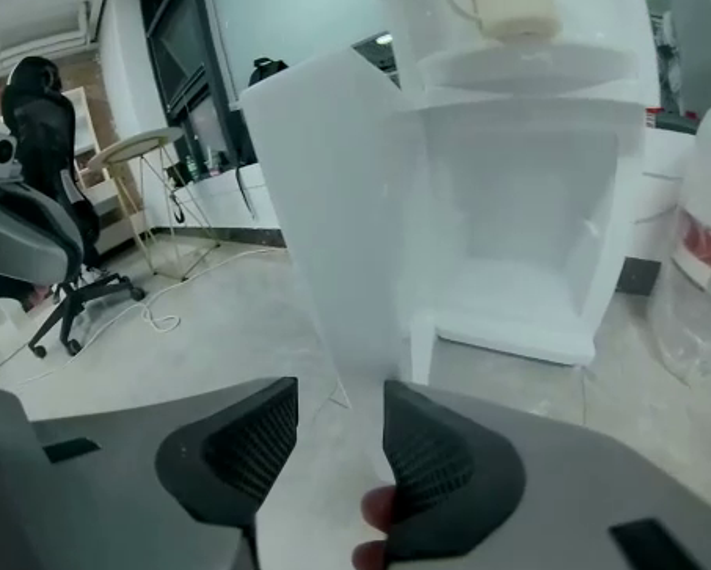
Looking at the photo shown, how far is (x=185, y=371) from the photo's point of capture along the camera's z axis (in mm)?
490

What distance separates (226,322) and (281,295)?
182 mm

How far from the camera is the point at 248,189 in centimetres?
94.4

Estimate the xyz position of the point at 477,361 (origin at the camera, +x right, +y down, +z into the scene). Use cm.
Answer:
(21.6, 13.8, 39.3)

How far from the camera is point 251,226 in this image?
3.551 ft

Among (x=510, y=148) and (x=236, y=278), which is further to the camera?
(x=236, y=278)

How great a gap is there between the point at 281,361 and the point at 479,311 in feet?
1.324

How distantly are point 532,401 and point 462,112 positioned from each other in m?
0.417

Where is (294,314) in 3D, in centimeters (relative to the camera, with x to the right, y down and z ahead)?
(-16.1, 8.0, 61.7)

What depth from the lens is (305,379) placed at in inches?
17.25

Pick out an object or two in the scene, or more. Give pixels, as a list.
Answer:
- door (324, 187)
- water dispenser (526, 109)

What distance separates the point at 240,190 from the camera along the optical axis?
3.134 feet

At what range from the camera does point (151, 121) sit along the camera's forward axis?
4.458 ft

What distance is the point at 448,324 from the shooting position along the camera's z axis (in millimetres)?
430

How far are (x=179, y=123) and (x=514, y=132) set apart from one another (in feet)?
8.303

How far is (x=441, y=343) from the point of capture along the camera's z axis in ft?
1.450

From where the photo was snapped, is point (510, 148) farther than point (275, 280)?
No

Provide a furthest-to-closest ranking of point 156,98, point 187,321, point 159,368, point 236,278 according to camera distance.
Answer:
point 156,98 → point 236,278 → point 187,321 → point 159,368
